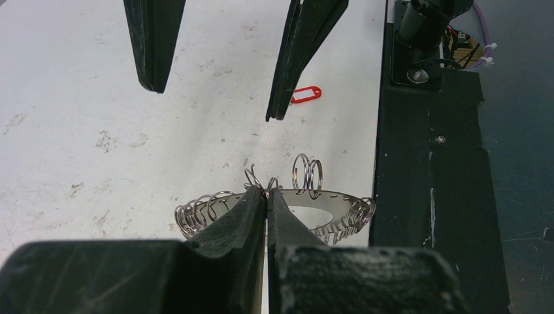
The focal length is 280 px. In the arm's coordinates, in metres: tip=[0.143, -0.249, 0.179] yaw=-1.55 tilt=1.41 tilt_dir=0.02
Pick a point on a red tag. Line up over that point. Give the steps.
Red tag: pixel (306, 94)
Going straight down, the gripper lands at: (273, 257)
Gap right in the picture ~ 0.045 m
Gap up in the picture ~ 0.220 m
Picture right, in the arm's axes = (cos(yaw), sin(yaw)) = (cos(-1.55), sin(-1.55)) = (0.021, -1.000)
Picture up, in the arm's axes = (-sin(yaw), cos(yaw)) = (1.000, 0.021)
Move = gap right * picture right + gap up * picture up = 0.045 * (0.021, -1.000) + 0.220 * (1.000, 0.021) = (0.221, -0.040) m
Target = tip + move = (0.143, -0.249) + (0.221, -0.040) = (0.364, -0.289) m
Length of the move = sqrt(0.221**2 + (-0.040)**2) = 0.225 m
Lined up before moving (within 0.02 m)? 0.225 >= 0.02, so no
